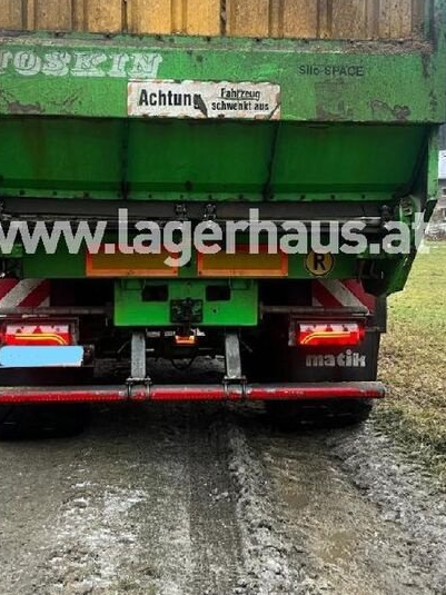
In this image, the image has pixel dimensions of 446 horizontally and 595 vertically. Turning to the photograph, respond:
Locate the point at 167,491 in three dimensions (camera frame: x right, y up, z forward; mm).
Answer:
(-319, -1097, 4415)

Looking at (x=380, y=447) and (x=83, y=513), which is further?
(x=380, y=447)

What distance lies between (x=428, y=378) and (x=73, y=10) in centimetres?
477

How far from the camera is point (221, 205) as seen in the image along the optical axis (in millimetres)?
4744

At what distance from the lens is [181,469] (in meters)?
4.79

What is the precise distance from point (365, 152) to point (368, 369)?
159cm

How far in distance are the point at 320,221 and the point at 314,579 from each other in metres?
2.18

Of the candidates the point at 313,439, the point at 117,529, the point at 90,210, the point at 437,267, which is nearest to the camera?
the point at 117,529

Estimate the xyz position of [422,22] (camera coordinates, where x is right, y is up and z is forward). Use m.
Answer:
(1.19, 1.63, 4.43)

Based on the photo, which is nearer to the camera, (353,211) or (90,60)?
(90,60)

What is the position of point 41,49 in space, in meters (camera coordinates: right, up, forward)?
(-1.01, 1.38, 4.10)

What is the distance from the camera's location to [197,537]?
3.77m

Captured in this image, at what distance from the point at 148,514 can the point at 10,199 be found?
2.03 m

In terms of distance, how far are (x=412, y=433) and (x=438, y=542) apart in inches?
66.6

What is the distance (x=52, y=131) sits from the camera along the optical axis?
429 cm

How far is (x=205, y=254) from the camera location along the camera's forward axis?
4.82 meters

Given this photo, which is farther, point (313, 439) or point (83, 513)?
point (313, 439)

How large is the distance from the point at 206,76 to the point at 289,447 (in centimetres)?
259

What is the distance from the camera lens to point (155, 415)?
6136 mm

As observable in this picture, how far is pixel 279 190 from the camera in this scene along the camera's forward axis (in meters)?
4.74

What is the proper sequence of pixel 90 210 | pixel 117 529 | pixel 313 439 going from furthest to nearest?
pixel 313 439, pixel 90 210, pixel 117 529

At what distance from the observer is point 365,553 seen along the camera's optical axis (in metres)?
3.69

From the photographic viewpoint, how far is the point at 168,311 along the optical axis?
497cm
